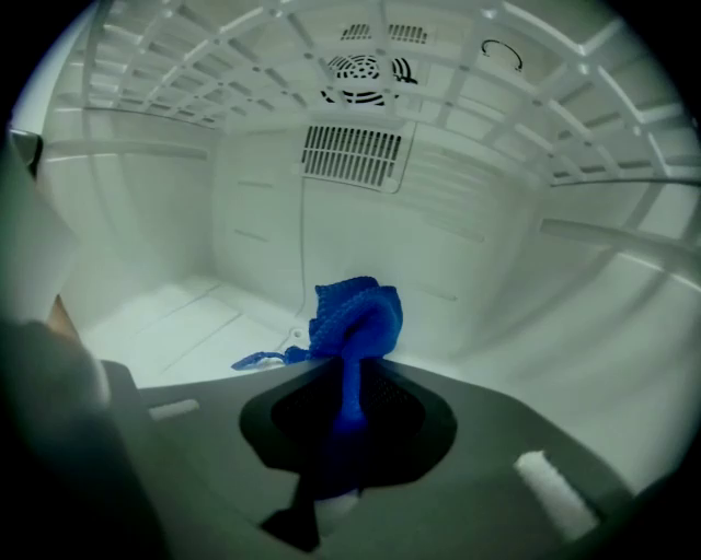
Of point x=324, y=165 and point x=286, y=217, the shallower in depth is point x=324, y=165.
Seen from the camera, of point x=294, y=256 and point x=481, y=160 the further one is point x=294, y=256.
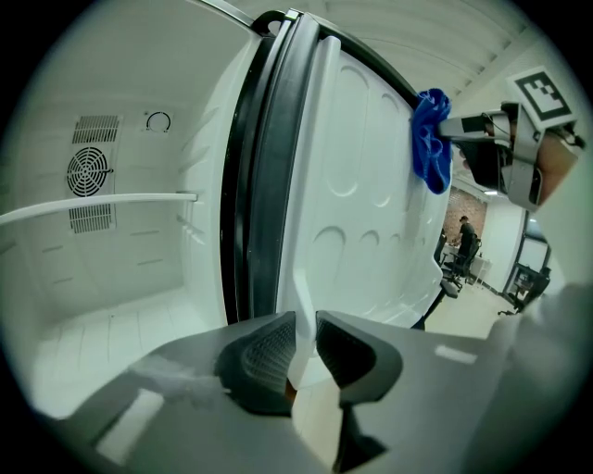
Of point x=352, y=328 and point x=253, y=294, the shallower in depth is point x=352, y=328.
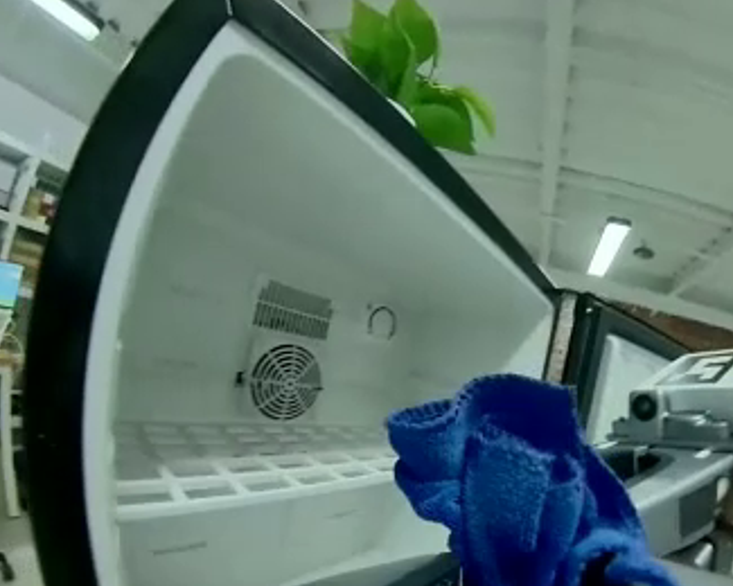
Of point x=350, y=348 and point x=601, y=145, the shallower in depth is point x=350, y=348.
